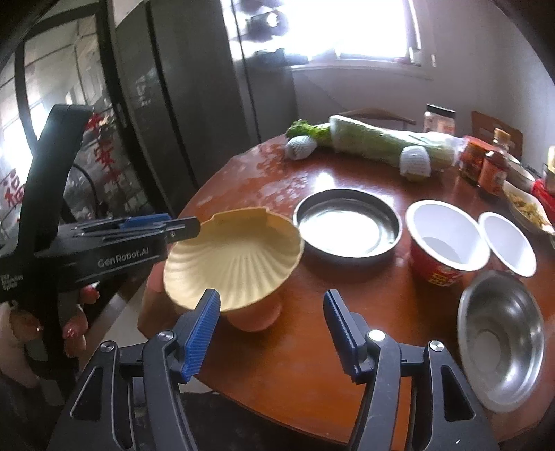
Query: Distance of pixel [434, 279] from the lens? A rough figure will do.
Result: 0.17m
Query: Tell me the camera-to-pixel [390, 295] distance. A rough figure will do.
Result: 0.19m
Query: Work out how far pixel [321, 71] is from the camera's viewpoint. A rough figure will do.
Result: 1.04m
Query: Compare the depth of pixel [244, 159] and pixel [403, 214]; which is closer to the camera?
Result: pixel [403, 214]
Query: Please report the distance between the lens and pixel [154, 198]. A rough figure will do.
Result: 1.56m
